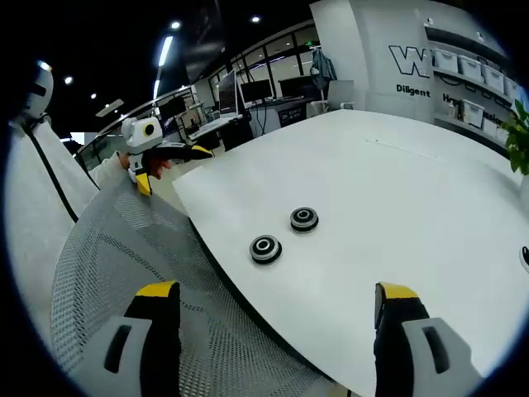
In reality, the small metal wheel near (265, 248) is 4.2 centimetres wide.
The distance from the camera to the small metal wheel near (265, 248) is 22.8 centimetres.
